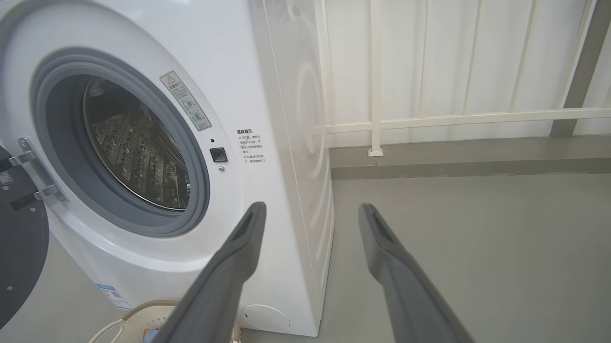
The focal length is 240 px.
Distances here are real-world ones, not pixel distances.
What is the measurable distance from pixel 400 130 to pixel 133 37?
113.4 centimetres

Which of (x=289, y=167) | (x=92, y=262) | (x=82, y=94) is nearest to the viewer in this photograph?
(x=289, y=167)

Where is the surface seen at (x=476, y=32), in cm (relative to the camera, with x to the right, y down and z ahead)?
(67.1, -54.6, 87.9)

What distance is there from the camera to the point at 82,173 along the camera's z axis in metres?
0.44

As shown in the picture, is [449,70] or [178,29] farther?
[449,70]

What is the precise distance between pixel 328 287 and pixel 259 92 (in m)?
0.55

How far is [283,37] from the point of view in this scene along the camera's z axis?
311mm

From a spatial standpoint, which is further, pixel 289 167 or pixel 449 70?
pixel 449 70

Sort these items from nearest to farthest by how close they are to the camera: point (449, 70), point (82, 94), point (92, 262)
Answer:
point (82, 94) → point (92, 262) → point (449, 70)

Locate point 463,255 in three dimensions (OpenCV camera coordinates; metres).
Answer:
(0.455, 0.238, 0.657)

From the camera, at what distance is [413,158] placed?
108.7 centimetres

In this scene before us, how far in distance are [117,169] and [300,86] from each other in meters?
0.45

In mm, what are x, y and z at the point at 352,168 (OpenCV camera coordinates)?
(222, -14, 1063)

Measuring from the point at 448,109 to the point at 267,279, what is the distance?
1.06 meters

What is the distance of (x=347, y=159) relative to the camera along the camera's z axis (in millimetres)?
1131

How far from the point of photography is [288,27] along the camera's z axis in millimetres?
330

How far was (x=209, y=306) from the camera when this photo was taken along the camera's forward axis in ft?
0.20

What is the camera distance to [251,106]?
27.3cm

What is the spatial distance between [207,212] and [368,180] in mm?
822

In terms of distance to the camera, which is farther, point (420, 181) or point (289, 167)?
point (420, 181)

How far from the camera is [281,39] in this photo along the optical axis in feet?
1.00

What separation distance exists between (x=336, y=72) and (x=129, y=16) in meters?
0.90

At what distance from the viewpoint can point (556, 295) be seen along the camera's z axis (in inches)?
20.15
